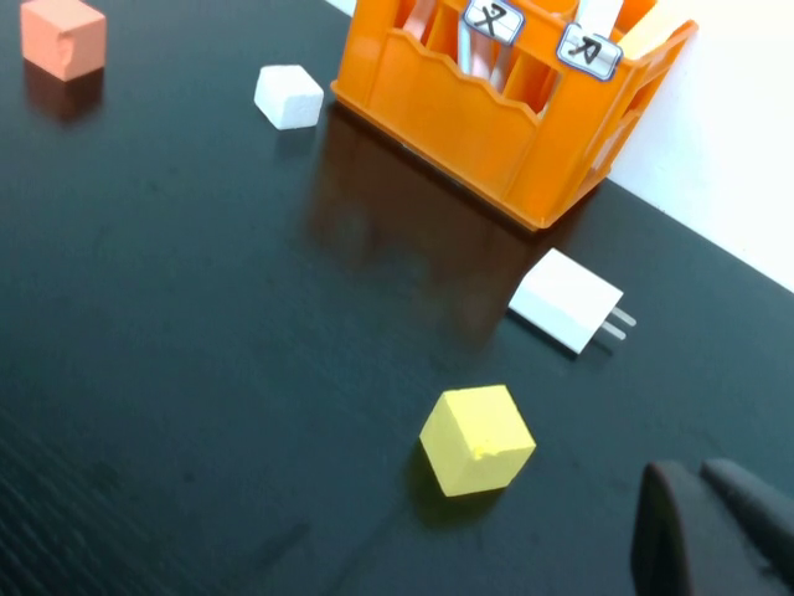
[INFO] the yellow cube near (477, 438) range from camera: 0.332 metres.
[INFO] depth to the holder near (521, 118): 0.489 metres.
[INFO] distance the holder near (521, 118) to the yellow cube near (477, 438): 0.244 metres.
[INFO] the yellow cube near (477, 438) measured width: 0.048 metres.
